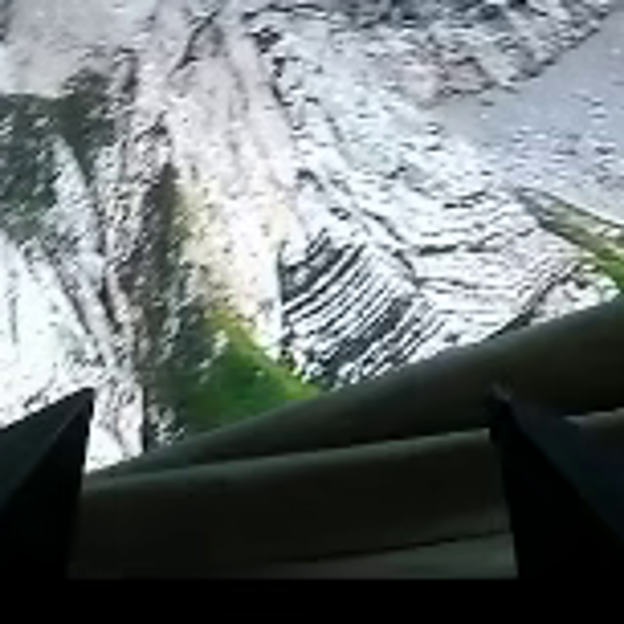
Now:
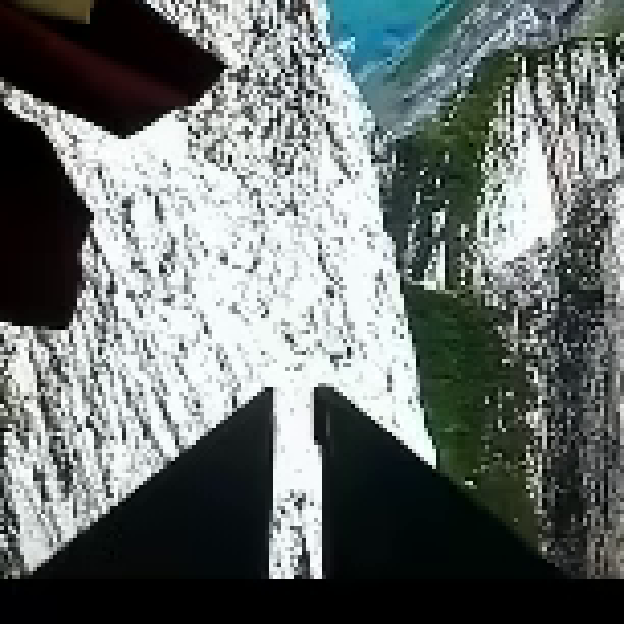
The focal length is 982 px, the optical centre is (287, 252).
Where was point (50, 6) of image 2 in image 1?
out of view
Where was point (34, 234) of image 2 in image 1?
out of view
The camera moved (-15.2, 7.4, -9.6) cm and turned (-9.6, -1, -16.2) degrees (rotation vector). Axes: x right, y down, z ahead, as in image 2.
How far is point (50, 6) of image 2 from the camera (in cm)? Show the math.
Same point in image 1: out of view, so can't triangulate
Depth by eye ≈ 42.4 cm
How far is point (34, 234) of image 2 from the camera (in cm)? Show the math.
Same point in image 1: out of view, so can't triangulate
Depth by eye ≈ 42.6 cm
